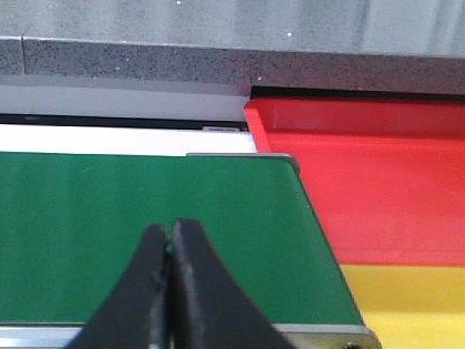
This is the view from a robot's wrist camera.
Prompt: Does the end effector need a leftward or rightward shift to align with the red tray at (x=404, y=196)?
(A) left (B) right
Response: B

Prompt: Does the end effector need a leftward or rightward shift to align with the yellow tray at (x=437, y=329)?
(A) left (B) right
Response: B

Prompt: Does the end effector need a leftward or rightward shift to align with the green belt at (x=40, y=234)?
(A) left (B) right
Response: A

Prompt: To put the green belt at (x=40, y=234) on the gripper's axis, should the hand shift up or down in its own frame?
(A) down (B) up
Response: A

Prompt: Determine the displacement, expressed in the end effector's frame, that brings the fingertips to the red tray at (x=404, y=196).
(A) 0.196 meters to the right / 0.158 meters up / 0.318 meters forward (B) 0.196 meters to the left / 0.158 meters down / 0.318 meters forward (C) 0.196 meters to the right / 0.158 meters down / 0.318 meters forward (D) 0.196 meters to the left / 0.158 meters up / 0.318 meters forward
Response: C

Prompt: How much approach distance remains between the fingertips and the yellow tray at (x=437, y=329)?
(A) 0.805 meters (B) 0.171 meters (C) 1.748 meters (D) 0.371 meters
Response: B

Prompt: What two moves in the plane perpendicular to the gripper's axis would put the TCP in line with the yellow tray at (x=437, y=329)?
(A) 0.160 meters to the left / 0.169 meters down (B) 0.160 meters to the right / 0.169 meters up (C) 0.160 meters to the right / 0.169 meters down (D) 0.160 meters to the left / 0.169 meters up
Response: C

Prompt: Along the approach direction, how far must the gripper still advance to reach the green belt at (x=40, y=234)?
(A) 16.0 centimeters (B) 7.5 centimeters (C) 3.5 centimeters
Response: A

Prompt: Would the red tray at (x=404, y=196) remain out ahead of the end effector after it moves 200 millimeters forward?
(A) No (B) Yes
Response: B

